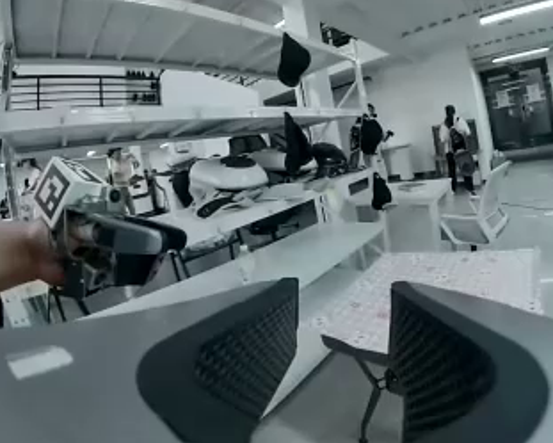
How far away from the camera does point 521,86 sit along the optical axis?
3.45m

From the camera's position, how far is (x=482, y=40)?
127.86 inches

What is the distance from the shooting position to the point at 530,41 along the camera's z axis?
113.13 inches

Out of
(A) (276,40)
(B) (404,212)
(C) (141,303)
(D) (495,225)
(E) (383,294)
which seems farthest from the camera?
(B) (404,212)

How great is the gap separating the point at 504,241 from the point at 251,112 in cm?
255.4

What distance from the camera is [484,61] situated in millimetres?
3721

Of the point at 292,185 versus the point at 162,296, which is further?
the point at 162,296

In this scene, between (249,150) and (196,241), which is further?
(249,150)

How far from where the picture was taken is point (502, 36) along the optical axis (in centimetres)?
300.1

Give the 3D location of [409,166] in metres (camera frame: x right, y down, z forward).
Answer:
(2.494, -0.973, 4.591)

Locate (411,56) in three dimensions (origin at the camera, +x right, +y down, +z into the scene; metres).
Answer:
(2.243, -2.782, 3.610)

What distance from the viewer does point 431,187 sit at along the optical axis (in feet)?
6.31

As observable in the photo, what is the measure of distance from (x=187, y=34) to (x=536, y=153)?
6.18m

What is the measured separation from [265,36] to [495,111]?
212.58 inches

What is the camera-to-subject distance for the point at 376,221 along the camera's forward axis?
2280 mm

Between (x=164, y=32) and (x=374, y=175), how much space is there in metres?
1.48

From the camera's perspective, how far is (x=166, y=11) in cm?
81.8

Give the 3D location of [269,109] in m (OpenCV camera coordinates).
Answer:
(-0.045, -0.487, 1.133)

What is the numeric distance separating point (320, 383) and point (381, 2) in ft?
12.03

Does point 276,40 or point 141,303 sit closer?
point 276,40

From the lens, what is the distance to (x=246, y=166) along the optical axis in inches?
51.32

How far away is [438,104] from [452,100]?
0.899 feet

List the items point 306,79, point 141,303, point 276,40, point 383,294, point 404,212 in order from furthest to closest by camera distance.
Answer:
point 404,212 > point 306,79 > point 141,303 > point 276,40 > point 383,294
